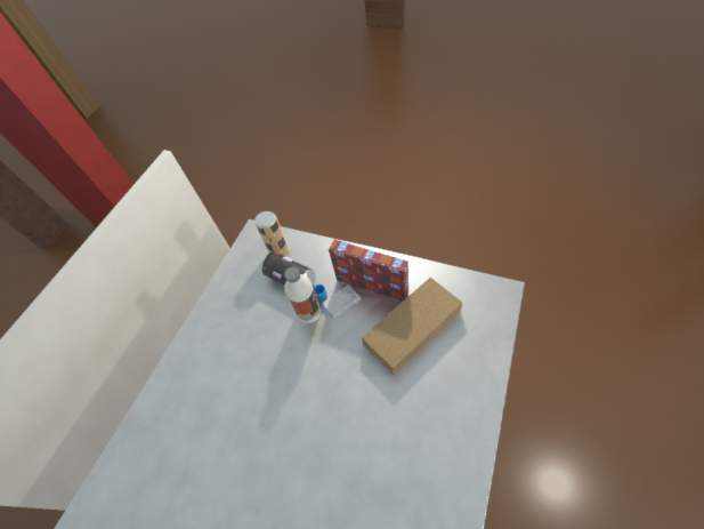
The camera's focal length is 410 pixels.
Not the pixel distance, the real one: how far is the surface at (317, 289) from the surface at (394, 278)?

20.3 cm

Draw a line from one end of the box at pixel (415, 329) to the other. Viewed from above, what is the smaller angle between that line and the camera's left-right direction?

41 deg

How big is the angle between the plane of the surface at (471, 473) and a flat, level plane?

0 deg

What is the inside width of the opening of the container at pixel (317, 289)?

2.6 cm

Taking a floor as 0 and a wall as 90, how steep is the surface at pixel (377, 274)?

90 deg

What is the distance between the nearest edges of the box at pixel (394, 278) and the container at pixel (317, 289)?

4.1 cm

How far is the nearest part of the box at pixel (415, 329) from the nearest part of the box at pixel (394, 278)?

1.1 cm

